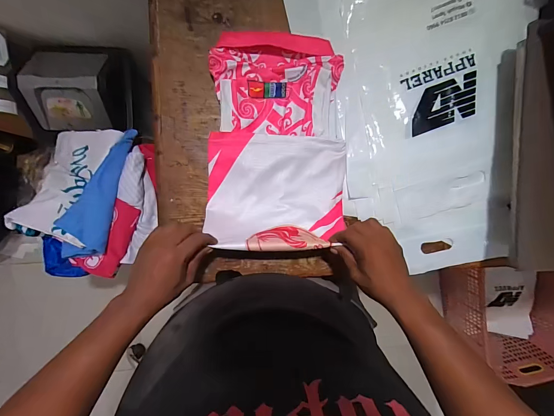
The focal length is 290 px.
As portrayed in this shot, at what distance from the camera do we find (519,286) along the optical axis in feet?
4.102

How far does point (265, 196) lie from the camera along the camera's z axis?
1.804ft

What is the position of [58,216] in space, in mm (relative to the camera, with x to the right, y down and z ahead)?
(-501, 19, 671)

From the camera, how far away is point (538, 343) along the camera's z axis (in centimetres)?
127.6

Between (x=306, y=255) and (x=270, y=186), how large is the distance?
0.158 m

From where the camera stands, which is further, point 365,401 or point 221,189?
point 221,189

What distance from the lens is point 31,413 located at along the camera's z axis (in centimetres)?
28.6

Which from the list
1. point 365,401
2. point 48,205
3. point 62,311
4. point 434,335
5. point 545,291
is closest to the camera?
point 365,401

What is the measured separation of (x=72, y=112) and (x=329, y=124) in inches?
27.51

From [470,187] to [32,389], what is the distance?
73.1cm

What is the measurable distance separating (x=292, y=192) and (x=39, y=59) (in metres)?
0.744

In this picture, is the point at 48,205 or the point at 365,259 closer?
the point at 365,259

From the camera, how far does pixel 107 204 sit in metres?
0.666

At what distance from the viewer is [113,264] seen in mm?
701

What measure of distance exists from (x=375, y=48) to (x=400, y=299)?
456 millimetres

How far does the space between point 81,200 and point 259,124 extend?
1.471 ft

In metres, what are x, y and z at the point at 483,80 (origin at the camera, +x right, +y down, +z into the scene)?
(0.389, -0.240, 0.551)

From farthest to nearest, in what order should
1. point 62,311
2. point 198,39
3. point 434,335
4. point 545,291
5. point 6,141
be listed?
1. point 62,311
2. point 545,291
3. point 6,141
4. point 198,39
5. point 434,335

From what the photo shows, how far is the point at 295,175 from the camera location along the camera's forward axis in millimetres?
549

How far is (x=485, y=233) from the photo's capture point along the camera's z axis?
58.8 cm

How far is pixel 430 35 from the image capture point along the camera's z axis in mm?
546

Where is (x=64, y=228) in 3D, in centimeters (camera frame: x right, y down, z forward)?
(-47.7, 4.6, 65.5)

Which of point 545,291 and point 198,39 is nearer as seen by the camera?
point 198,39
